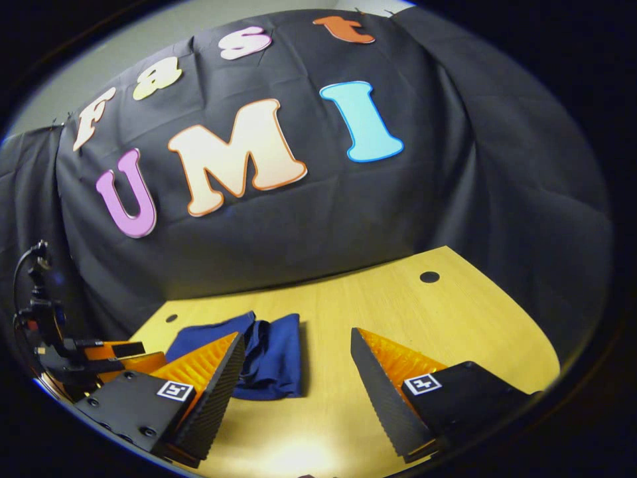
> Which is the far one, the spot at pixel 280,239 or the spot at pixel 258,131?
the spot at pixel 280,239
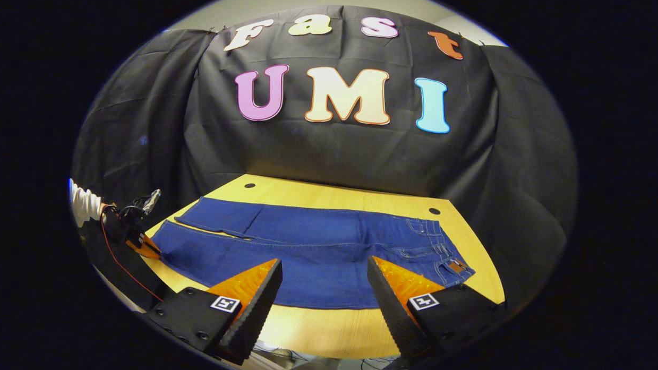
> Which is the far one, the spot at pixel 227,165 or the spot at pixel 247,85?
the spot at pixel 227,165
